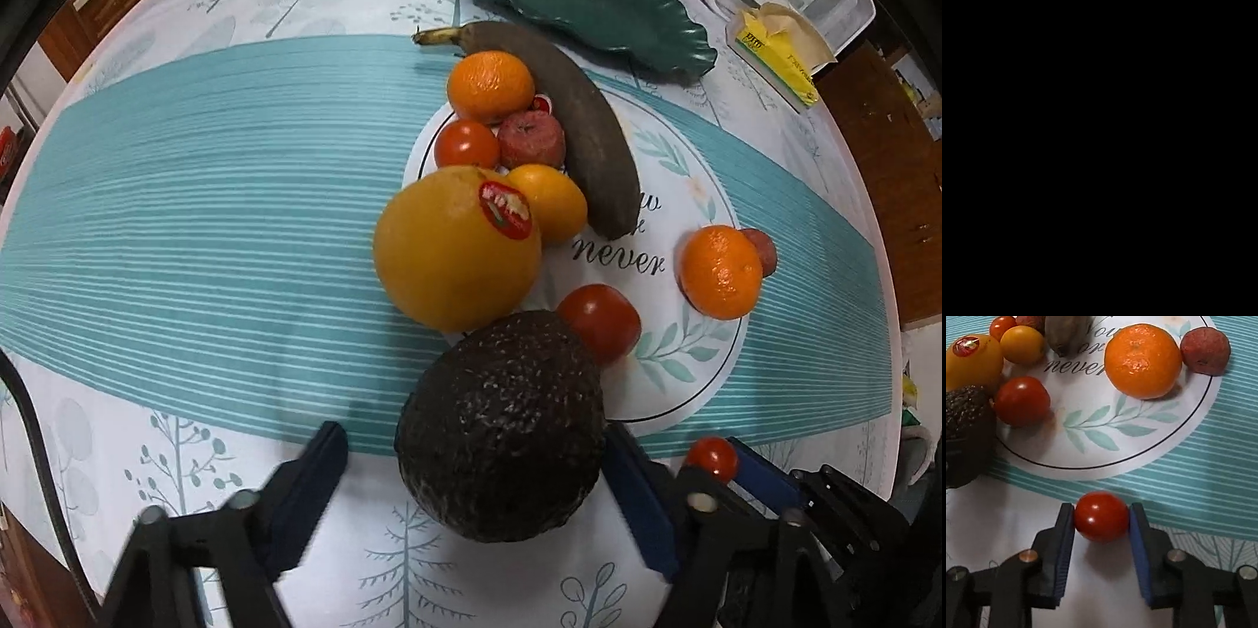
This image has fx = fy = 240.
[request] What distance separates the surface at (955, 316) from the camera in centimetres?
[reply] 23.0 centimetres
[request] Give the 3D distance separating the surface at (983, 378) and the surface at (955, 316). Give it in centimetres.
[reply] 20.3 centimetres
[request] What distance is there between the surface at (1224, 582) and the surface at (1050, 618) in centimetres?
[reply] 10.7 centimetres
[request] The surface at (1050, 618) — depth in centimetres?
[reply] 12.6 centimetres
